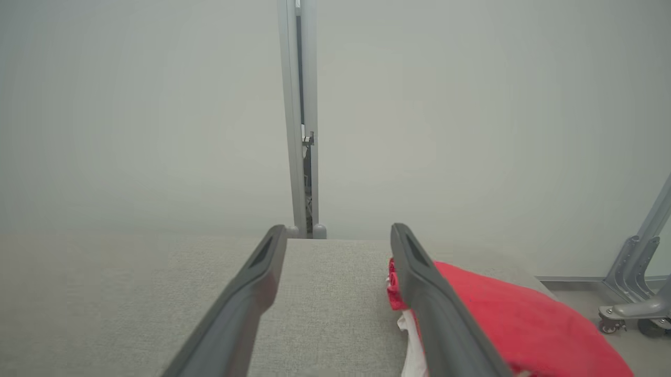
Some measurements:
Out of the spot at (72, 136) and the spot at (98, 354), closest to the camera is the spot at (98, 354).
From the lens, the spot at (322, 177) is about 695 millimeters away.
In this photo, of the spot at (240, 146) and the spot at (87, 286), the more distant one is the spot at (240, 146).
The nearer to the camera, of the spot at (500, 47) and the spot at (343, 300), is the spot at (343, 300).
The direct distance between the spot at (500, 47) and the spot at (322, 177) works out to 510 millimeters.
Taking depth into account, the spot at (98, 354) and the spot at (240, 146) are 523 millimeters apart.
